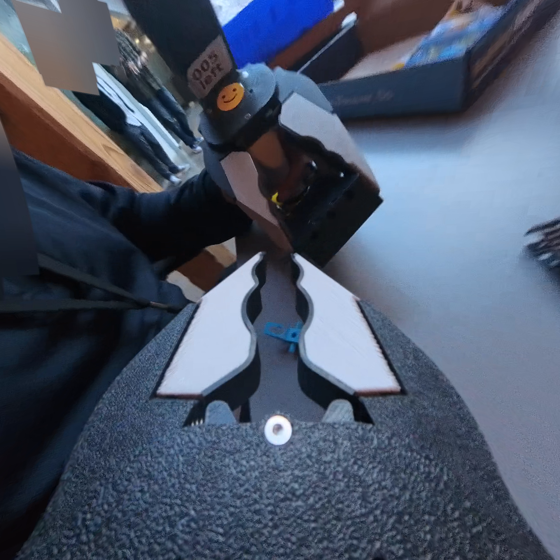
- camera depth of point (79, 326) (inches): 8.2
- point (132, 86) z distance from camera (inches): 132.6
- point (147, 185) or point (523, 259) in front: point (523, 259)
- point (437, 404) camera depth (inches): 2.4
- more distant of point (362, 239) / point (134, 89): point (134, 89)
